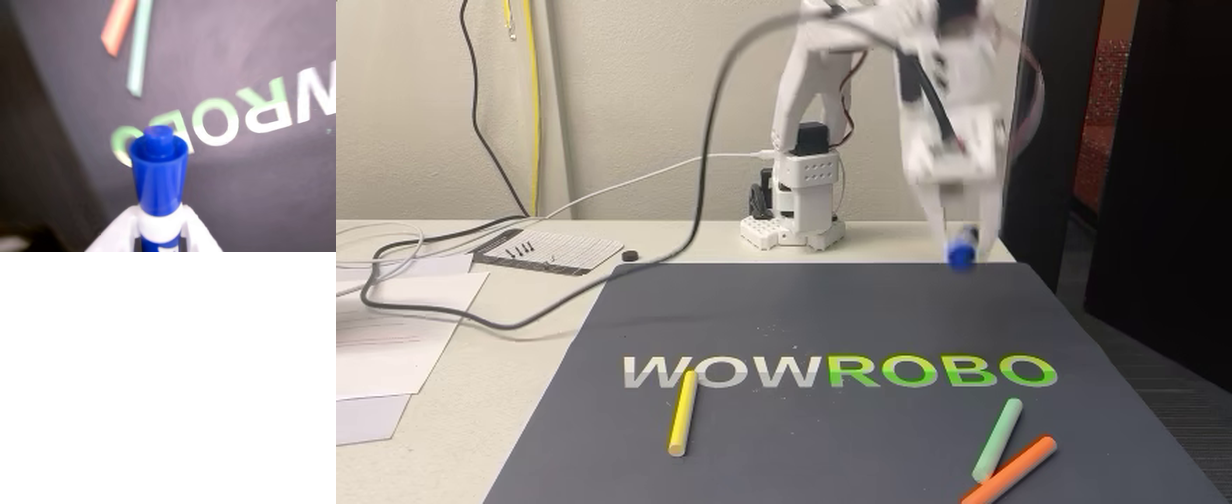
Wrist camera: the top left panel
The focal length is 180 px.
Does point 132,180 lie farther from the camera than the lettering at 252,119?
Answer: yes
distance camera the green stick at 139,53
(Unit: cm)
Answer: Estimated at 14.9 cm.
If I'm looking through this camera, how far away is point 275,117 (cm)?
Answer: Roughly 15.0 cm from the viewpoint.
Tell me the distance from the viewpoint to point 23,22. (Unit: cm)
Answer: 16.9 cm or so.
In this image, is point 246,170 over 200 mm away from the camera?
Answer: no
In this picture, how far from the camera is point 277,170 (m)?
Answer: Looks like 0.159 m.
